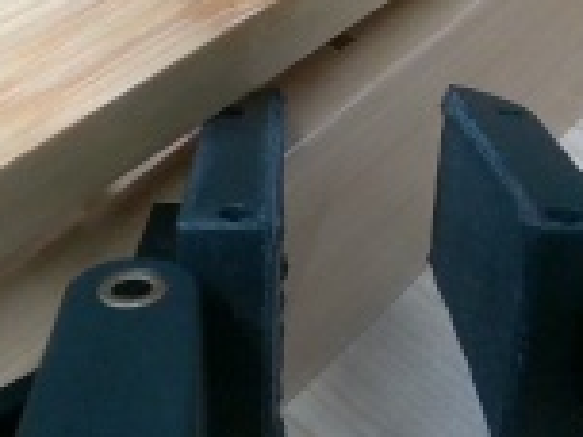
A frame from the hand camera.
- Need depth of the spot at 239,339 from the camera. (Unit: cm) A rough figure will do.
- 7 cm
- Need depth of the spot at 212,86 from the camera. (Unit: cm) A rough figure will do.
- 8 cm
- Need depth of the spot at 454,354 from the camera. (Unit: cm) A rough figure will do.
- 17 cm
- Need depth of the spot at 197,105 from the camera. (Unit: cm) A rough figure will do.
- 9 cm
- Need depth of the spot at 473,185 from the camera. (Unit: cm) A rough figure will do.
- 9 cm
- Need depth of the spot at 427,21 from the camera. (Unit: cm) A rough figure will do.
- 11 cm
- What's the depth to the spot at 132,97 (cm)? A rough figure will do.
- 8 cm
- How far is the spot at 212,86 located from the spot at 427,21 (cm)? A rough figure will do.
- 4 cm
